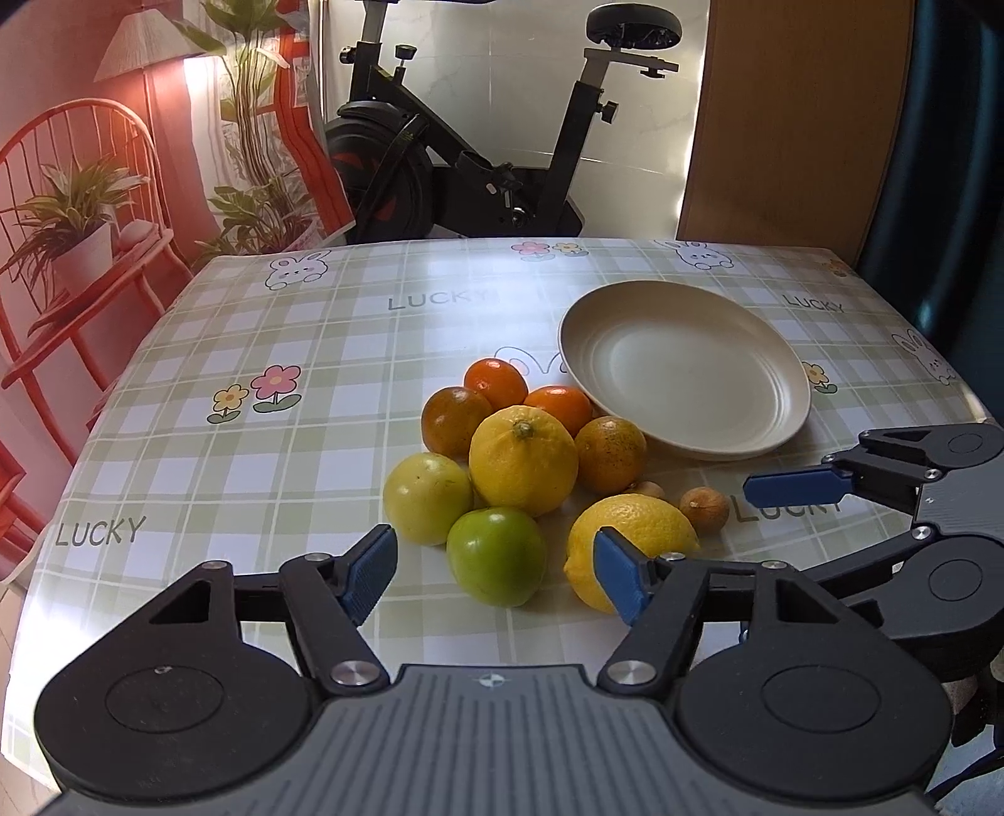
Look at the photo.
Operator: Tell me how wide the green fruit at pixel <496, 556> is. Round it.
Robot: 4 cm.
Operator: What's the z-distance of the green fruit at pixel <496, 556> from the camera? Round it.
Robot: 19 cm.
